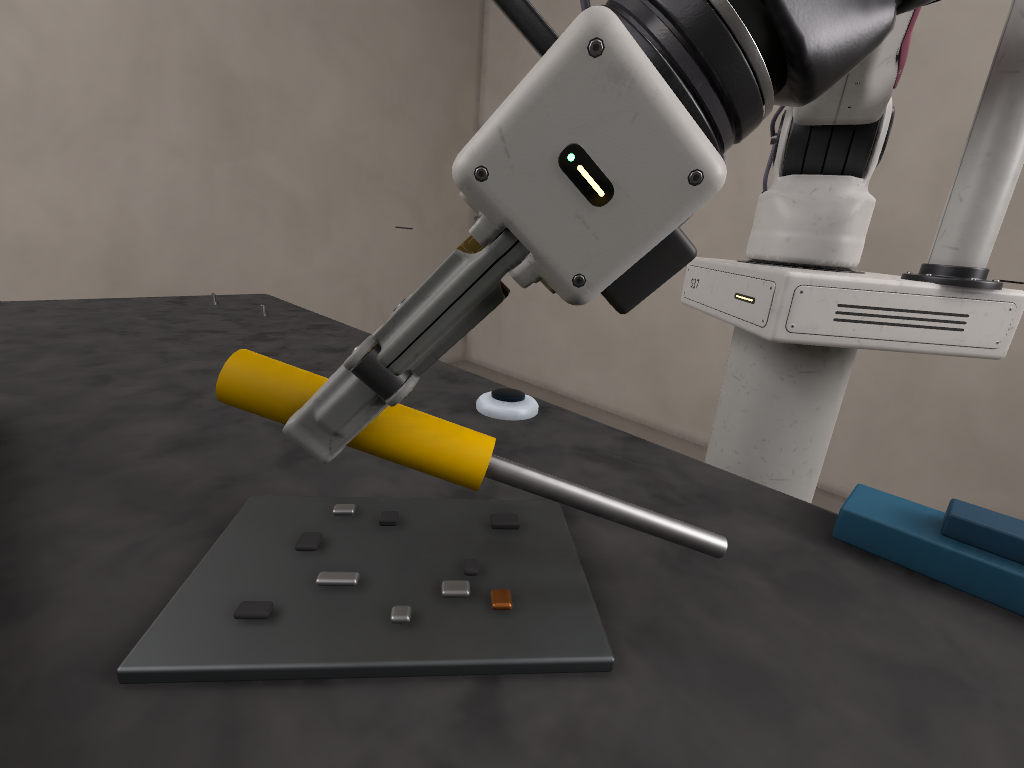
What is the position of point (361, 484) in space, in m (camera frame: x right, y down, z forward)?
(-0.107, 0.072, 0.347)

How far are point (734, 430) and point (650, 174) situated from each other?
0.71 meters

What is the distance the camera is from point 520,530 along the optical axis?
0.970 feet

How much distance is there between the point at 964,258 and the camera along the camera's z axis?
0.53 meters

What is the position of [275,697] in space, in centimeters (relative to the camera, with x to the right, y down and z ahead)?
(-9.2, 12.2, 19.0)

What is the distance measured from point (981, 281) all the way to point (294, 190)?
2.54 meters

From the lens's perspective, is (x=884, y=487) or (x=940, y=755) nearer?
(x=940, y=755)

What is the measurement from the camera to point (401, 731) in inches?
7.15

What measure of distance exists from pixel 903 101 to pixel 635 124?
214.6 centimetres

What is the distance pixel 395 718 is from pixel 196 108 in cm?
254.7

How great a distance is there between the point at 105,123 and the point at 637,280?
246.2 cm

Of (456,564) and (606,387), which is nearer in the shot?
(456,564)

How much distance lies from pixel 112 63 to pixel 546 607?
2516 mm

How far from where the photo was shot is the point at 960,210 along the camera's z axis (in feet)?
1.74

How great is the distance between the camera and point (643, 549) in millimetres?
301

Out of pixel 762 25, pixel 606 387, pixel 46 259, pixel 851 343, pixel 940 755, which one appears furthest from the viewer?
pixel 606 387

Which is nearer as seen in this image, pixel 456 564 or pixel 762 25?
pixel 762 25

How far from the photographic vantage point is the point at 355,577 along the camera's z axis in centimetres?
24.0

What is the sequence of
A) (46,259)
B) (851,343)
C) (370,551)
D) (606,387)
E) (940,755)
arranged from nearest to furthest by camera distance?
1. (940,755)
2. (370,551)
3. (851,343)
4. (46,259)
5. (606,387)

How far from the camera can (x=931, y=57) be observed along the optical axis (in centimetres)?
155.9

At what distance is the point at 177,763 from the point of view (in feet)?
0.54

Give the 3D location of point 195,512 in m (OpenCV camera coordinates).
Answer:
(-0.195, 0.079, 0.300)

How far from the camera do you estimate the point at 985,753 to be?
19.2 centimetres
